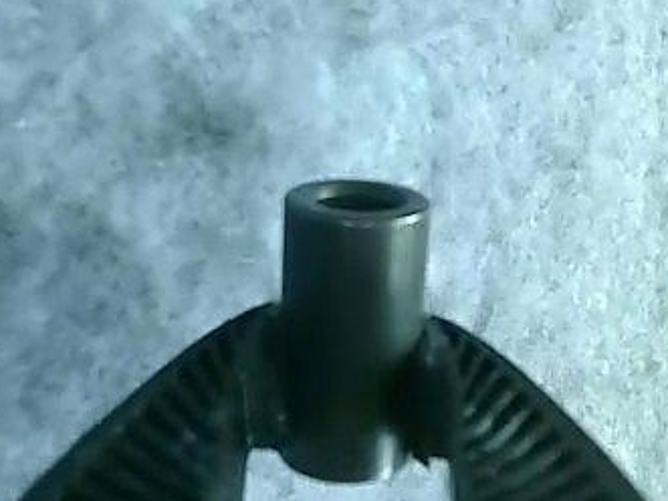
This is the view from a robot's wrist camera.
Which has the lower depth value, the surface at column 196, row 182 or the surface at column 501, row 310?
surface at column 196, row 182
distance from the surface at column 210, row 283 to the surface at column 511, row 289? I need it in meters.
0.095
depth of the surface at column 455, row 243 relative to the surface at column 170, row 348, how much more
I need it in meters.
0.049
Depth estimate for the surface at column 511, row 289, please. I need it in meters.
0.256
